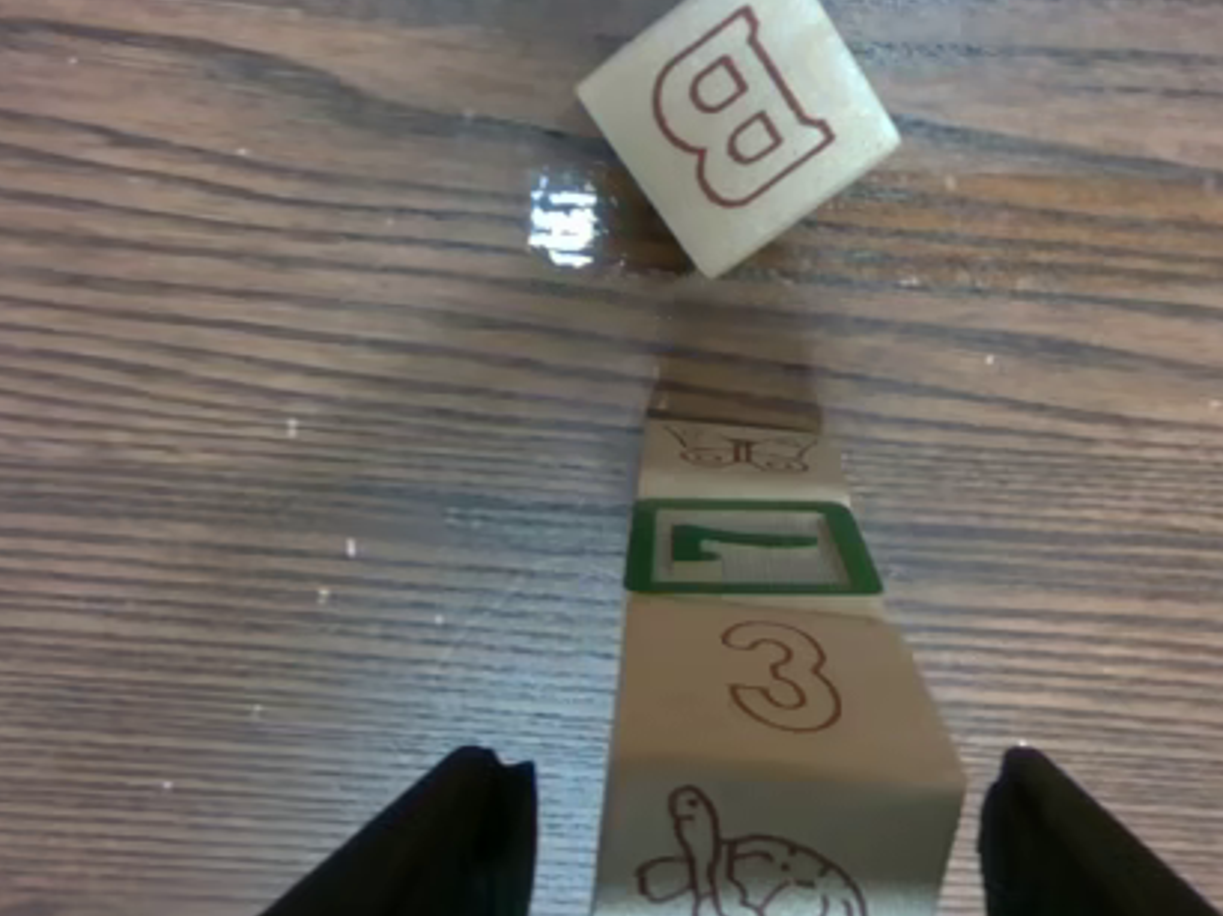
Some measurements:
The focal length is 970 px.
if the fingers only open to 2 in, is the cream lettered wooden cube seen at (732, 102) too wide for them? -> no
As seen in the frame, should the cream lettered wooden cube seen at (732, 102) be carried up or down to reach the turtle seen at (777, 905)? -> down
